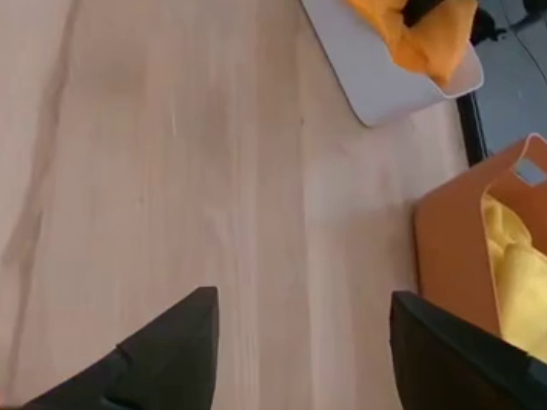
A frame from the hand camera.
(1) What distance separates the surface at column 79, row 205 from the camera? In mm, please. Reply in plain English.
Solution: The estimated depth of the surface at column 79, row 205 from the camera is 251 mm.
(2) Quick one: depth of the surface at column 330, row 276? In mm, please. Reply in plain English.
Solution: Seen from the camera, the surface at column 330, row 276 lies at a depth of 371 mm.
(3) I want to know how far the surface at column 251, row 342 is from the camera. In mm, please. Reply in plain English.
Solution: Judging by eye, the surface at column 251, row 342 is 300 mm from the camera.
